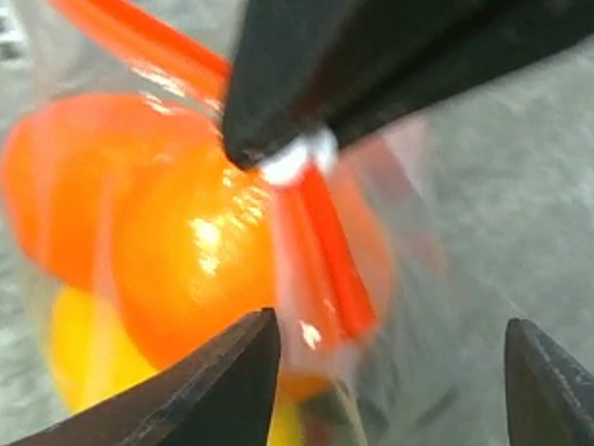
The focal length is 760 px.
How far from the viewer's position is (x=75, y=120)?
22.6 cm

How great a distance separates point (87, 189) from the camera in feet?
0.70

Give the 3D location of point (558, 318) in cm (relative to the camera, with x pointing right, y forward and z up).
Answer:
(14.4, 39.9, -5.3)

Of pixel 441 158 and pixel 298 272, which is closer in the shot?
pixel 298 272

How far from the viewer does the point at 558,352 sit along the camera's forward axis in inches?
4.57

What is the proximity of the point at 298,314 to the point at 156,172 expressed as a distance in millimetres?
60

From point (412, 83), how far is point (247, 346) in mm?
58

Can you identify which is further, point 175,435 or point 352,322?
point 352,322

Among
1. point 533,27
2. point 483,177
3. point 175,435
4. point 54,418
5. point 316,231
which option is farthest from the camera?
point 483,177

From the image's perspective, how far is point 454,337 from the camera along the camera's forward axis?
0.39 metres

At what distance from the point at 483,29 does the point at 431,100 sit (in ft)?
0.07

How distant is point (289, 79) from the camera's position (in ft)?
0.46

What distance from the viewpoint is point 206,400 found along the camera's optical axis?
4.08 inches

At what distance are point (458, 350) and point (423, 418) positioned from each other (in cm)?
4.2

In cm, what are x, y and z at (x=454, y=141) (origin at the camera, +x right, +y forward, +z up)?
(9.7, 45.5, 5.0)

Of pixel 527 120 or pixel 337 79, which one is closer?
pixel 337 79

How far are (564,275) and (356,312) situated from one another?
0.960 ft

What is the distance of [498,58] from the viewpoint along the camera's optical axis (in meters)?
0.14

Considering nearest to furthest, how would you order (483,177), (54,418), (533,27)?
(533,27) → (54,418) → (483,177)

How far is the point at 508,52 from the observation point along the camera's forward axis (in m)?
0.13

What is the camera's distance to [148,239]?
0.605ft

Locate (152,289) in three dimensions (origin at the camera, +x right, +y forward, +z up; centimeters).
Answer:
(-3.3, 18.2, -1.6)

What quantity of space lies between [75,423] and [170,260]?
0.280ft
